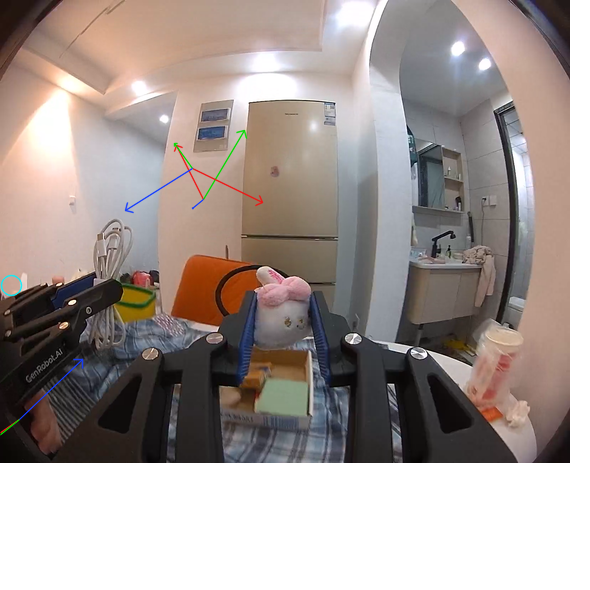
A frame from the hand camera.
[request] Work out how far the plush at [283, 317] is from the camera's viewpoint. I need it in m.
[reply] 0.11
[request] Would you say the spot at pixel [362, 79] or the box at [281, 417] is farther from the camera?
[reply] spot at pixel [362, 79]
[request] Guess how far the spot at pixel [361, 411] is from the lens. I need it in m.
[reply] 0.04
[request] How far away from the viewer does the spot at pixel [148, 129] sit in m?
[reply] 2.52
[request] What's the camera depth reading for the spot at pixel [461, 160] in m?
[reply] 1.50
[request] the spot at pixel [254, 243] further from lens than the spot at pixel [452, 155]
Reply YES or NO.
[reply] NO
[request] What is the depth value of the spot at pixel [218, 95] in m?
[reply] 1.65
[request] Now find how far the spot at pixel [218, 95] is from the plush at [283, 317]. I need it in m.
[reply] 2.18
